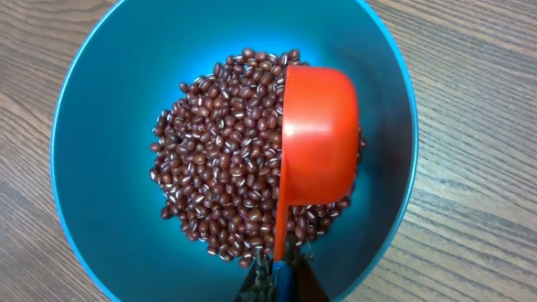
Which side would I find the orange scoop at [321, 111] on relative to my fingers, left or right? Confirmed: right.
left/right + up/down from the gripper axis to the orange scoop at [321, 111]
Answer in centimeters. You'd move 1.2 cm right and 4.3 cm up.
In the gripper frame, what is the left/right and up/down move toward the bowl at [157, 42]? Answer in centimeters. Shift 7.4 cm left and 6.4 cm up.
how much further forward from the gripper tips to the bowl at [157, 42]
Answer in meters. Roughly 0.105 m ahead of the tips.
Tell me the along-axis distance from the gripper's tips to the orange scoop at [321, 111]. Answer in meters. Around 0.036 m to go.
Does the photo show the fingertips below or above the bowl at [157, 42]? The fingertips appear below the bowl at [157, 42] in the photo.
